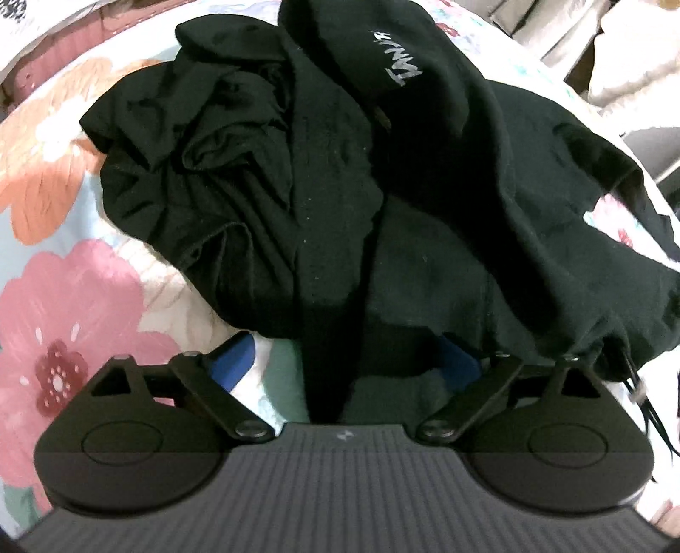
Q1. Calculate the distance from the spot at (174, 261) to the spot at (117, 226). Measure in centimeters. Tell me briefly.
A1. ~4.4 cm

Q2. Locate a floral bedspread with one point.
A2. (77, 298)

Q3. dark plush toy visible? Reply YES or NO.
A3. NO

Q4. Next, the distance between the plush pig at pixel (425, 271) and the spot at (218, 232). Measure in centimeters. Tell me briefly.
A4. No plush pig in view, so I can't say.

